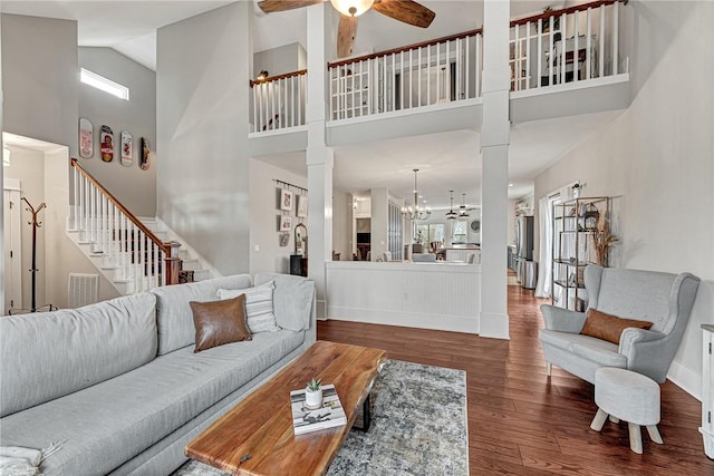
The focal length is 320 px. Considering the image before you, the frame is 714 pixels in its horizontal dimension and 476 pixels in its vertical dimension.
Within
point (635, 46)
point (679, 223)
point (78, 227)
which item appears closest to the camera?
point (679, 223)

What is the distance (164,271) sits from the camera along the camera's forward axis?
432 cm

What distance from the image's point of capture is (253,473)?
115cm

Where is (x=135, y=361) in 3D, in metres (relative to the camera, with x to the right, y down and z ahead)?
(-1.41, 0.79, 2.01)

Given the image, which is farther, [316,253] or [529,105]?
[316,253]

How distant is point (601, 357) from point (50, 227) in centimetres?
705

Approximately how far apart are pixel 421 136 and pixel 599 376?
3264 mm

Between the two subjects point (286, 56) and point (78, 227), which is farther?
point (286, 56)

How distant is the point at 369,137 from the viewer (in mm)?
4492

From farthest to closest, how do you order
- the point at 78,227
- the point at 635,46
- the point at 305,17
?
1. the point at 305,17
2. the point at 78,227
3. the point at 635,46

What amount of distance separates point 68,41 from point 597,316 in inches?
310

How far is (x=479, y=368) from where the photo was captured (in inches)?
118

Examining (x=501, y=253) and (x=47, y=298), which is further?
(x=47, y=298)

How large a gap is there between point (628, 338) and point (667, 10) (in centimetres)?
298

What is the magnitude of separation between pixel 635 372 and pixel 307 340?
2.45 m

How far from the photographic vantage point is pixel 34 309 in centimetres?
459

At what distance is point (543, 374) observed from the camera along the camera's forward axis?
2.88 meters

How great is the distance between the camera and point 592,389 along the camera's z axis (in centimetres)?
258

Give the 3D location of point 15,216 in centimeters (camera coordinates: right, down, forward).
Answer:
(-512, -32, 474)

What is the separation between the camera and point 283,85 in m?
5.61

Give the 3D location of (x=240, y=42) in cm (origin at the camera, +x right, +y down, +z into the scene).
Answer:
(-196, -328, 531)

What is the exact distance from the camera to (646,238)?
3168 millimetres

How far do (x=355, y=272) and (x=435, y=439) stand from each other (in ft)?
9.44
